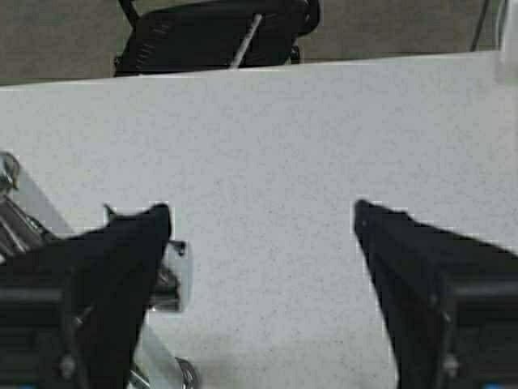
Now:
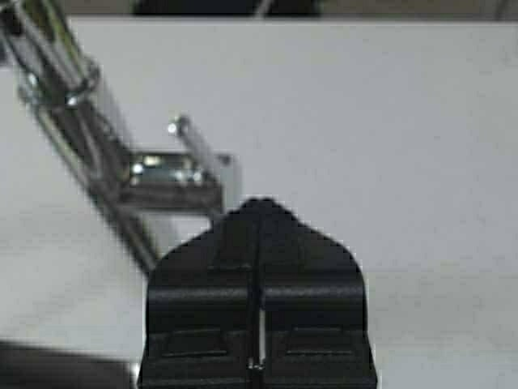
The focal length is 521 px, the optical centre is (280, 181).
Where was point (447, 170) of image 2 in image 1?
[433, 211]
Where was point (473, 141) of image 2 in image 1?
[458, 176]
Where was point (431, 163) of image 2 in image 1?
[416, 204]
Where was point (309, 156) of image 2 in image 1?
[287, 209]
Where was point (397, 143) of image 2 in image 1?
[379, 186]
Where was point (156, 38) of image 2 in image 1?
[125, 96]
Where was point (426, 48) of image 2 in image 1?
[401, 81]
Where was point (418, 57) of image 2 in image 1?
[393, 92]
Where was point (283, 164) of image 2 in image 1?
[261, 220]
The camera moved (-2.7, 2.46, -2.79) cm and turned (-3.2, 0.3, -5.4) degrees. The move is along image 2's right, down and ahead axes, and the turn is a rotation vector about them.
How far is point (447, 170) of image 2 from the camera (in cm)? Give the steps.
In image 1: (433, 211)
Lens distortion: small
With the camera's turn undone = (433, 211) rotated by (3.2, -0.3, 5.4) degrees = (428, 196)
Disparity in y = 196 - 170 = 26 px
Pixels from centre = 196 - 181 = 15 px
Depth = (focal length * move down - pixels from centre * move ahead) / disparity = (521 * 2.46 - 15 * (-2.79)) / 26 = (1281.66 - (-41.85)) / 26 = 1323.51 / 26 = 50.9 cm
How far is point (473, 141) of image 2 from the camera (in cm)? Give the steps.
In image 1: (458, 176)
Lens distortion: small
With the camera's turn undone = (458, 176) rotated by (3.2, -0.3, 5.4) degrees = (456, 164)
Disparity in y = 164 - 141 = 23 px
Pixels from centre = 164 - 181 = -17 px
Depth = (focal length * move down - pixels from centre * move ahead) / disparity = (521 * 2.46 - (-17) * (-2.79)) / 23 = (1281.66 - 47.43) / 23 = 1234.23 / 23 = 53.7 cm
